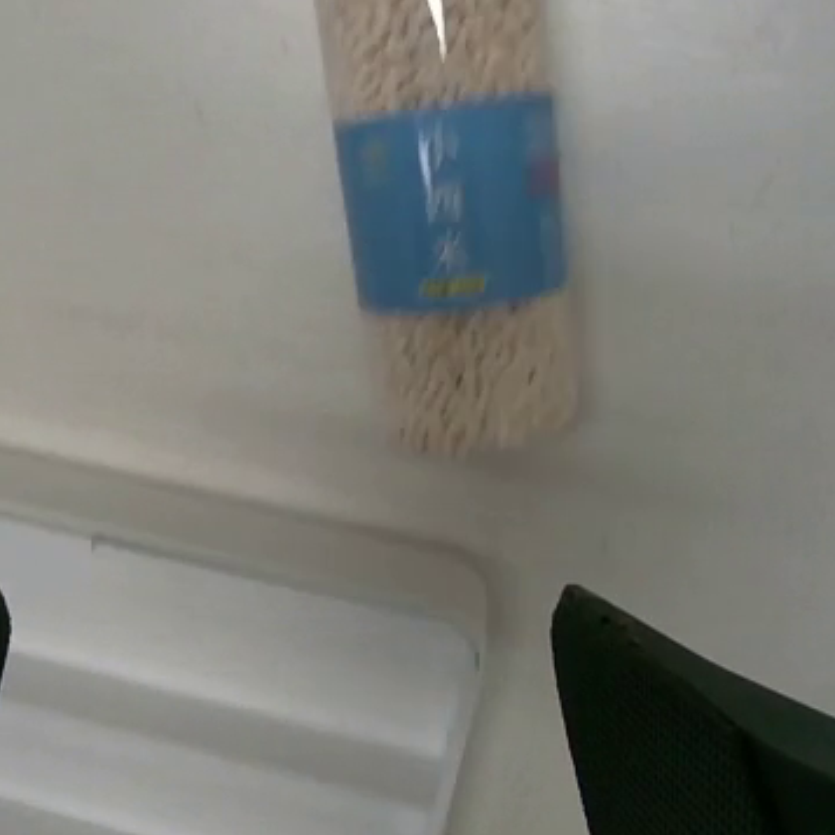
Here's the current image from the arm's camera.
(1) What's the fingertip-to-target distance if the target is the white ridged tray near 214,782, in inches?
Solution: Roughly 10.1 inches.
